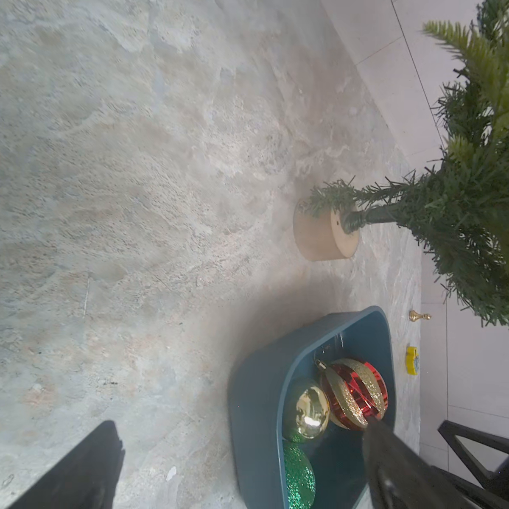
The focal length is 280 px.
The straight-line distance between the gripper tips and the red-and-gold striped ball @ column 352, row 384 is 24.8 centimetres.
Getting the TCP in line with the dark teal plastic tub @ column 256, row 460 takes 1.0 centimetres right and 13.7 centimetres down.
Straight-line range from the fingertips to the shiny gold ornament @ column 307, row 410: 19.0 centimetres.
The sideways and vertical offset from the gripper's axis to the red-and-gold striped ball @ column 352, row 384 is 11.7 centimetres right and 15.4 centimetres down.
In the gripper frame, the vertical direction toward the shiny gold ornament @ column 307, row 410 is down.
